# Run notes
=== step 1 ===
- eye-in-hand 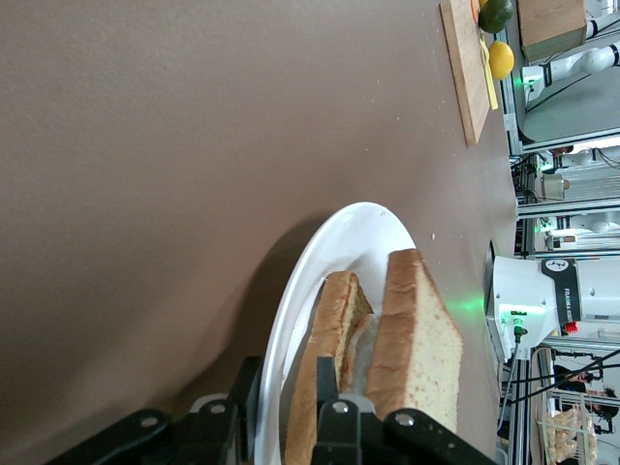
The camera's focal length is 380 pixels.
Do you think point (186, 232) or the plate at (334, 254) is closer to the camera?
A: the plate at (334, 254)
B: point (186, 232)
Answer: B
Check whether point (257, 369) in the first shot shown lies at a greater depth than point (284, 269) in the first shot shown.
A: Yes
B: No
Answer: B
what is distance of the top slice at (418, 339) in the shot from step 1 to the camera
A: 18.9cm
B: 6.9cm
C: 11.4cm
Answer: A
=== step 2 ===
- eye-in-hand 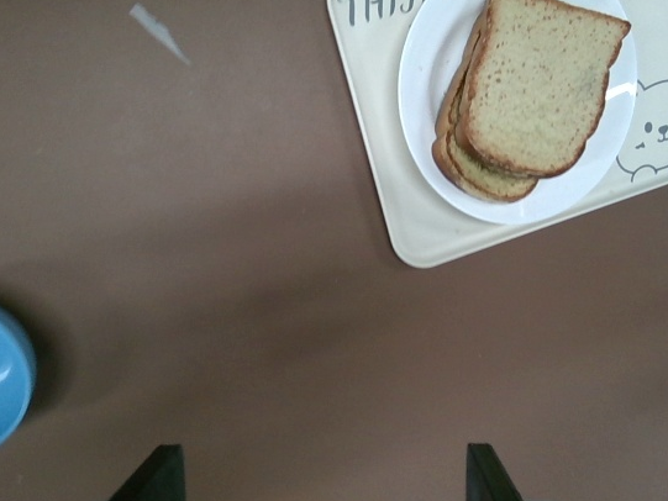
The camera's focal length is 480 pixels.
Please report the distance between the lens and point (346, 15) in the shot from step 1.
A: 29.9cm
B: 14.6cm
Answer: A
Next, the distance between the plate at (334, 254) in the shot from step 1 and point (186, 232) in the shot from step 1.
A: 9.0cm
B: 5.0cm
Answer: A
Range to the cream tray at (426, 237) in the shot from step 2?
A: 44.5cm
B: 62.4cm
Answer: A
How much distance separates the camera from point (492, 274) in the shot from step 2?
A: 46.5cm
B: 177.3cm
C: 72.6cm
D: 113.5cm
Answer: A
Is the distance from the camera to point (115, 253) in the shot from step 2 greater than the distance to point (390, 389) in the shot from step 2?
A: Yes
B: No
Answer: B
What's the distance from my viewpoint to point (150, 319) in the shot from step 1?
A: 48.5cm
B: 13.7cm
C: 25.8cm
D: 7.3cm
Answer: B
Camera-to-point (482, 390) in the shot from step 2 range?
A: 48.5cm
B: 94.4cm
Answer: A
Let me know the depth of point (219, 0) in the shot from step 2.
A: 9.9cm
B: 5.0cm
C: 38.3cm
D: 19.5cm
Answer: C
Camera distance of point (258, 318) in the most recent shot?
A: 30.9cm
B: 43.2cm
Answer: B
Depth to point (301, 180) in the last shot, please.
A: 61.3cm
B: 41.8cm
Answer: B
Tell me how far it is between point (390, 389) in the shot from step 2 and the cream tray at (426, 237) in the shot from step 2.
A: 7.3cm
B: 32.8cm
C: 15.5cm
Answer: C
